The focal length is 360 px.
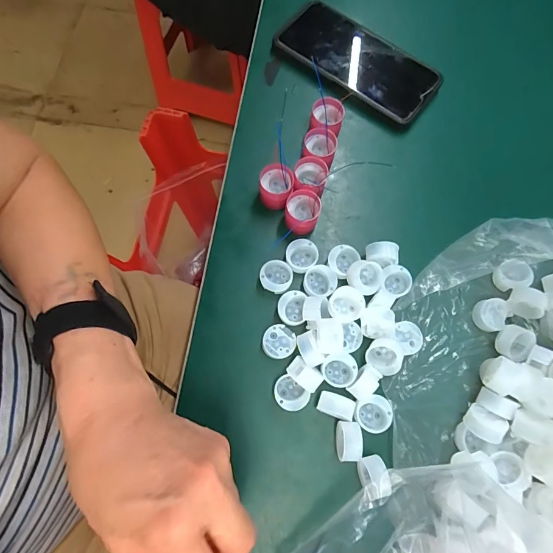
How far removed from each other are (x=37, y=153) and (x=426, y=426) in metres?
0.357

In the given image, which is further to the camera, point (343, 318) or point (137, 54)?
point (137, 54)

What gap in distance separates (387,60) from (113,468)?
0.422 meters

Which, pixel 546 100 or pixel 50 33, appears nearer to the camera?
pixel 546 100

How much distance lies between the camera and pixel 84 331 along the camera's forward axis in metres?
0.224

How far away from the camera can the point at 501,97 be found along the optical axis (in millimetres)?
696

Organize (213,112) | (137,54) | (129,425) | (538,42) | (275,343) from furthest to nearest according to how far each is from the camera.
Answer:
1. (137,54)
2. (213,112)
3. (538,42)
4. (275,343)
5. (129,425)

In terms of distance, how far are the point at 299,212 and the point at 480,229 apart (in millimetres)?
149

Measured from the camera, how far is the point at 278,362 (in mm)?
287

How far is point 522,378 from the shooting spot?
0.840ft

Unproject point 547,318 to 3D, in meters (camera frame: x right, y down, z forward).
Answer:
(0.227, 0.035, 0.298)

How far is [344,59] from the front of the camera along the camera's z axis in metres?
0.371

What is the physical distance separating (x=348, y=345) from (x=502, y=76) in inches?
26.86

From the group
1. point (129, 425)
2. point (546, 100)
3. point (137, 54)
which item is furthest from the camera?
point (137, 54)

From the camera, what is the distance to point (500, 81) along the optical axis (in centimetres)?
67.5

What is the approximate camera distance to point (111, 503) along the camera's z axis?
0.174 meters

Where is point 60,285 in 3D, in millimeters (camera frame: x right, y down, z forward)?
(-142, 6, 236)

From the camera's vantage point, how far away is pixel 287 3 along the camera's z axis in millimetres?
408

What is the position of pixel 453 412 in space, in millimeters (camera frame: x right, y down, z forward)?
(139, 106, 280)

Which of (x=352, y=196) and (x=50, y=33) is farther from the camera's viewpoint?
(x=50, y=33)

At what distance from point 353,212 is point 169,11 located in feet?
2.411

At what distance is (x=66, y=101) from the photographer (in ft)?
3.922

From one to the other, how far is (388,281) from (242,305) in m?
0.127
